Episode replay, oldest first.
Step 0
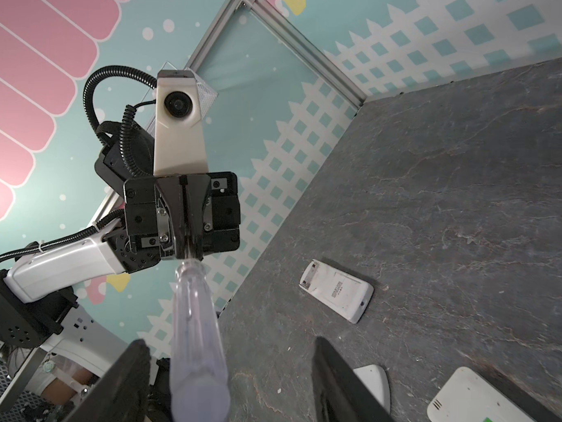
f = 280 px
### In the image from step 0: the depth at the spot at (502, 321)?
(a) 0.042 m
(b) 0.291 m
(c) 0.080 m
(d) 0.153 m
(b)

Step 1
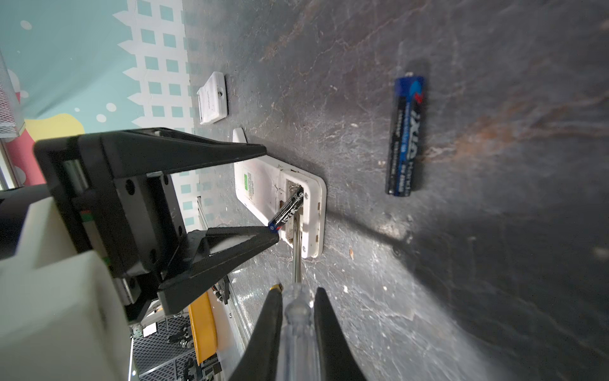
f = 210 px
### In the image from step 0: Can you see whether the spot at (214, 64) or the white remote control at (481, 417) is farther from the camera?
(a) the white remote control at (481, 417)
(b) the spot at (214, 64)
(b)

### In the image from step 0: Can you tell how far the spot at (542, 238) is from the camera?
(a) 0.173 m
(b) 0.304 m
(b)

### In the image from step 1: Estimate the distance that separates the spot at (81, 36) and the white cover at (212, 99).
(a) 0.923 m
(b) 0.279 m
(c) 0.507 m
(c)

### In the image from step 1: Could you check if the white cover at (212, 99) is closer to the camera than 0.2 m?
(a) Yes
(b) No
(b)

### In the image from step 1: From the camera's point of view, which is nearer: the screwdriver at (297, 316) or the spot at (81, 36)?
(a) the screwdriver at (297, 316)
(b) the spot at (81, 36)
(a)

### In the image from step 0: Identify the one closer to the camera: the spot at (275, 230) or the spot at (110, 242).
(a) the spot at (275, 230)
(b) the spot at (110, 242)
(b)

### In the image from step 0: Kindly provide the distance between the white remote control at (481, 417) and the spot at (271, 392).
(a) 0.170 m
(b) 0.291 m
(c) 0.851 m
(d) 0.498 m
(b)

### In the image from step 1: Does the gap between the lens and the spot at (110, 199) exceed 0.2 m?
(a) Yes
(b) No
(b)

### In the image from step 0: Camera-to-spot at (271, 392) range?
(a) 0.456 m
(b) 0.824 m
(a)

